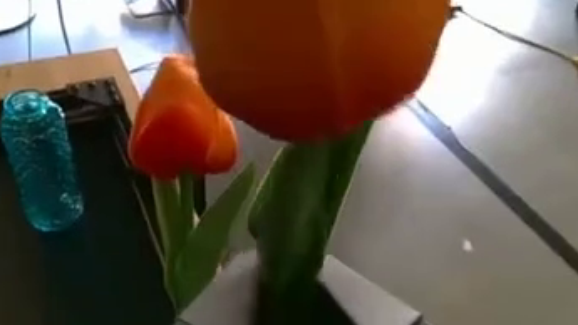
### Looking through the wrist camera, do I go up or down to face the thin green stem seen at column 304, row 223 head-on? Return JSON.
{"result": "up"}

